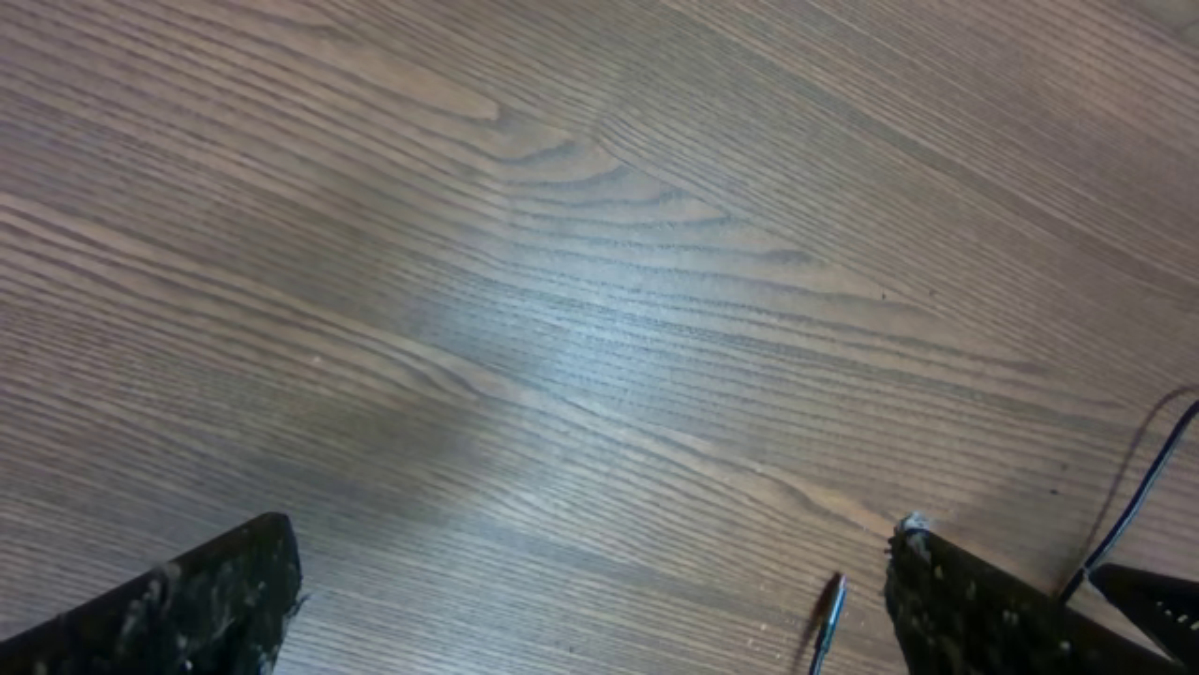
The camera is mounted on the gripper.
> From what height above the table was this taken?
0.302 metres.
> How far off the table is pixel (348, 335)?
0.000 metres.
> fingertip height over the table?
0.210 metres.
